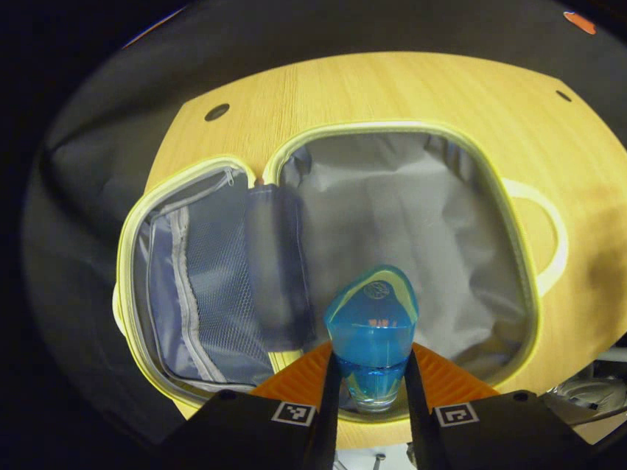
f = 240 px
What depth would a depth sensor at the camera report for point (453, 123) (cm)? A rough figure will do. Just the number.
28

depth from camera for point (467, 157)
(Unit: cm) A rough figure will do. Just the number.
20

how far apart point (299, 334) and point (410, 174)
(Unit: cm) A rough figure will do. Just the number.
23

Using depth, how far is point (322, 75) from point (304, 144) (cm)? A rough figure will do. Just the number.
29

What's the spatial distance between point (453, 123) and point (244, 138) (cm)? A rough figure will do. Just the number.
34

what depth is point (299, 334) at
(Unit: cm) A rough figure will do. Just the number.
18

Is point (244, 138) nearer than 90 centimetres to the camera or not? (Y/N)
Y

Now determine: point (410, 174) or point (322, 75), which is farther from the camera?
point (322, 75)

